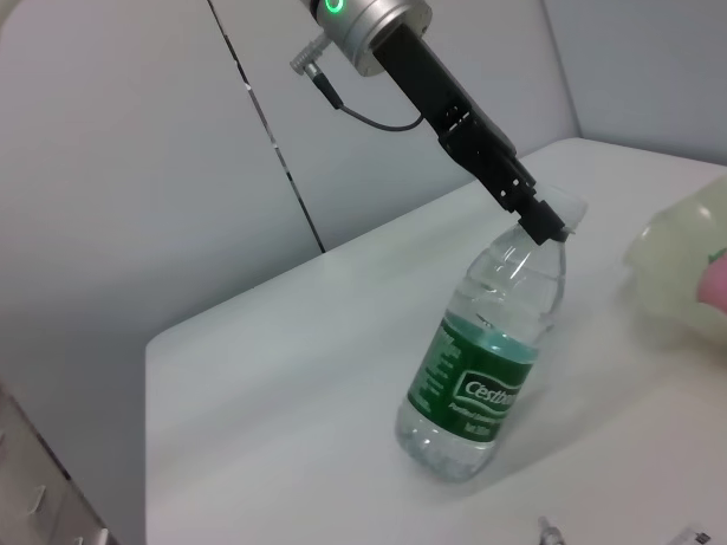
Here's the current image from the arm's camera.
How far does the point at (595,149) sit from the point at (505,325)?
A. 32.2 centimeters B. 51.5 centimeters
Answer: B. 51.5 centimeters
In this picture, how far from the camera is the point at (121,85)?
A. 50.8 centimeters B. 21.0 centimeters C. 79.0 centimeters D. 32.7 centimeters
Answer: C. 79.0 centimeters
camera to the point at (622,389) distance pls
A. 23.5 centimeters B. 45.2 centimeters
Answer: B. 45.2 centimeters
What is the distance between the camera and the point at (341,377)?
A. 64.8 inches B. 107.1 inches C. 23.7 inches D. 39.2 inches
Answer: C. 23.7 inches
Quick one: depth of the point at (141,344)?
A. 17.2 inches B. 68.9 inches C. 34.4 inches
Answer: C. 34.4 inches
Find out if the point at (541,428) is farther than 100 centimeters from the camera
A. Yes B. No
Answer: B. No
